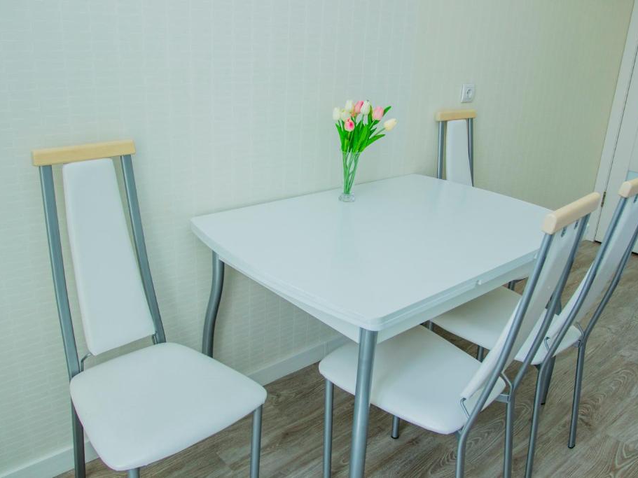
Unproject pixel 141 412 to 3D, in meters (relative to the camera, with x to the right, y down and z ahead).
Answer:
(-0.40, 0.39, 1.38)

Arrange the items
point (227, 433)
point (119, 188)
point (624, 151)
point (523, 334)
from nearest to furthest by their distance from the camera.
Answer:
1. point (523, 334)
2. point (119, 188)
3. point (227, 433)
4. point (624, 151)

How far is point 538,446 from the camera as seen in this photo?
6.73 feet

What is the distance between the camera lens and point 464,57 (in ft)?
8.51

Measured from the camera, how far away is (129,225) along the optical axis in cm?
177

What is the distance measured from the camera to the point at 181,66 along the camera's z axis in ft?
5.66

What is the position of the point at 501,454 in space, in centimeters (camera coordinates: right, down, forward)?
(61, 72, 200)

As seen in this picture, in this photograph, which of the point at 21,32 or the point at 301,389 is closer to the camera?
the point at 21,32

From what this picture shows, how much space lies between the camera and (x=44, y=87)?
1.50 meters

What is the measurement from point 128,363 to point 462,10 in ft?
6.21

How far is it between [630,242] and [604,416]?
79cm

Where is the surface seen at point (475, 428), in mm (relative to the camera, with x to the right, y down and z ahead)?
(549, 668, 2120)

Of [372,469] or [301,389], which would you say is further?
[301,389]

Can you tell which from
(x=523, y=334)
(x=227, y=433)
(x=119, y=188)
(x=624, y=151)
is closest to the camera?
(x=523, y=334)

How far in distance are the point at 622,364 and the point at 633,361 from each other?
0.21 ft

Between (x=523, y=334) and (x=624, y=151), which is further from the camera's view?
(x=624, y=151)

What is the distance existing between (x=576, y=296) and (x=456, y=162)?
1.07 meters

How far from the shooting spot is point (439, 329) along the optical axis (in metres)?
2.77

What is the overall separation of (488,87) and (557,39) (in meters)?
0.58

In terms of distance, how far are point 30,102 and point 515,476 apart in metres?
1.76

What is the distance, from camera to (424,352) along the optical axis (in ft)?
5.57

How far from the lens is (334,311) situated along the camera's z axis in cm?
136

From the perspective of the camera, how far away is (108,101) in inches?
63.6
